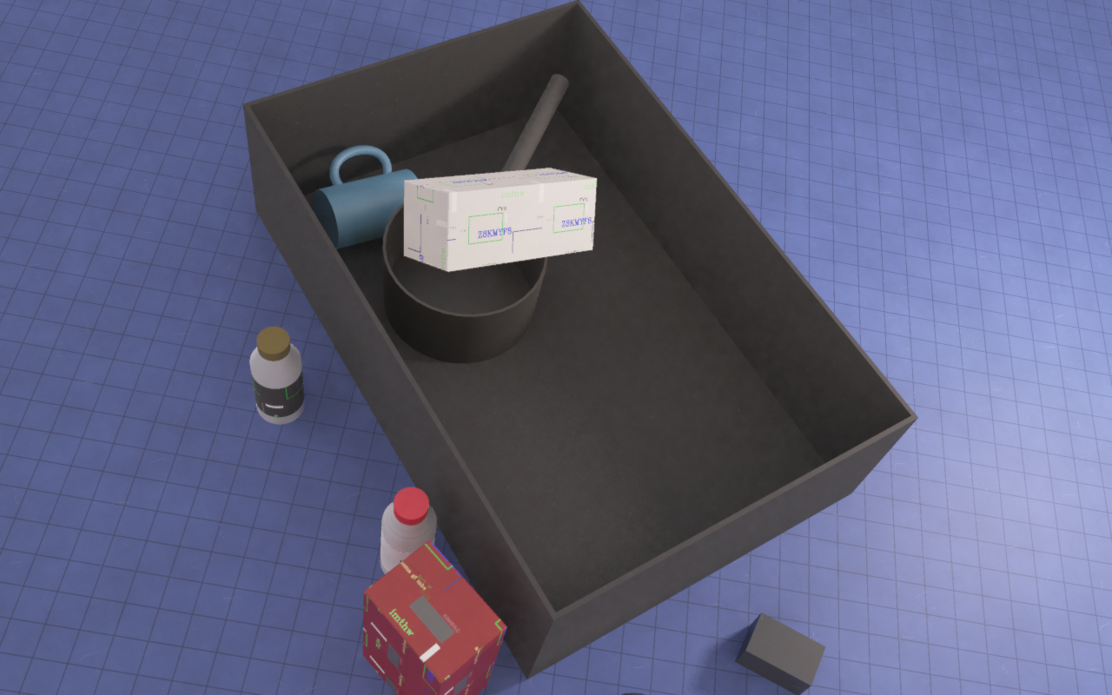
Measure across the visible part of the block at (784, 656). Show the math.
Real span: about 7.1 cm
Edges: (745, 635), (815, 673)
Span in the image = sqrt((815 - 745)^2 + (673 - 635)^2) = 80 px
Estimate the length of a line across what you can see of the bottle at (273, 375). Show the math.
Real span: about 4.6 cm
Edges: (252, 377), (301, 373)
Span in the image = sqrt((301 - 252)^2 + (377 - 373)^2) = 49 px
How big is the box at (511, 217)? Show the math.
Real span: about 19.3 cm
Edges: (404, 227), (595, 211)
Span in the image = sqrt((595 - 404)^2 + (227 - 211)^2) = 192 px
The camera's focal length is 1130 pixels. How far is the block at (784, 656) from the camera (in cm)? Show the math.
Depth = focal length * real span / span in the image = 1130 * 7.1 / 80 = 100.3 cm
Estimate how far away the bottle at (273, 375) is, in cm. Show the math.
Depth = focal length * real span / span in the image = 1130 * 4.6 / 49 = 106.1 cm
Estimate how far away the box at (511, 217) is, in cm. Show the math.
Depth = focal length * real span / span in the image = 1130 * 19.3 / 192 = 113.6 cm
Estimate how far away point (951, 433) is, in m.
1.249
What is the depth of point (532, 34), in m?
1.276
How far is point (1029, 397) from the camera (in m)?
1.291
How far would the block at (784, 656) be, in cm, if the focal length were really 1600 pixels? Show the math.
Depth = focal length * real span / span in the image = 1600 * 7.1 / 80 = 142.0 cm
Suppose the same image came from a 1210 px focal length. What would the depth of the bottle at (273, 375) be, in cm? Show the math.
Depth = focal length * real span / span in the image = 1210 * 4.6 / 49 = 113.6 cm
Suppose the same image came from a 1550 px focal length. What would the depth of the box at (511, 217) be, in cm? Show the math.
Depth = focal length * real span / span in the image = 1550 * 19.3 / 192 = 155.8 cm
